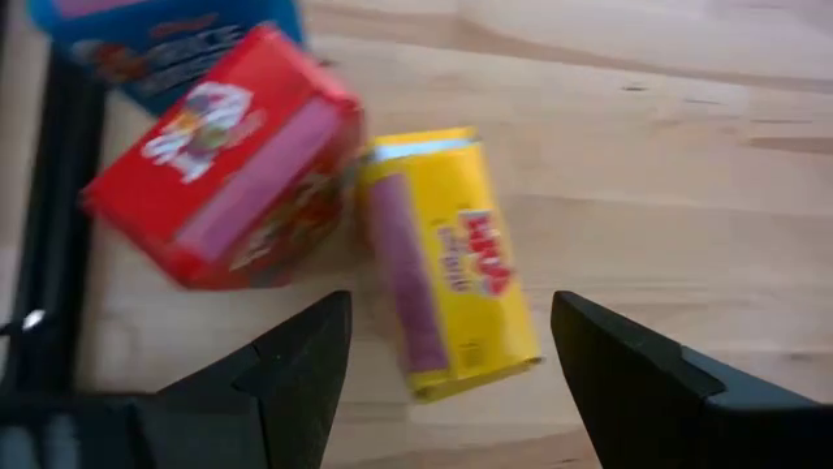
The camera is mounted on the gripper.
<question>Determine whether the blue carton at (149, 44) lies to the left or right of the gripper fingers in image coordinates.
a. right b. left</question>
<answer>b</answer>
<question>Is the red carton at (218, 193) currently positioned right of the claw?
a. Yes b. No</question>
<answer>b</answer>
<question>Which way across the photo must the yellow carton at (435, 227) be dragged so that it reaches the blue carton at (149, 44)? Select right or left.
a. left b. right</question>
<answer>a</answer>
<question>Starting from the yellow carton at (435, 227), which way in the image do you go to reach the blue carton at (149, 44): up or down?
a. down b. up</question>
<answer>b</answer>
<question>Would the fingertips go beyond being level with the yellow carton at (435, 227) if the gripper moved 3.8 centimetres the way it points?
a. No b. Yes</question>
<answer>b</answer>
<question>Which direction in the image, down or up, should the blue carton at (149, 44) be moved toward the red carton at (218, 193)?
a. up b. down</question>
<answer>b</answer>
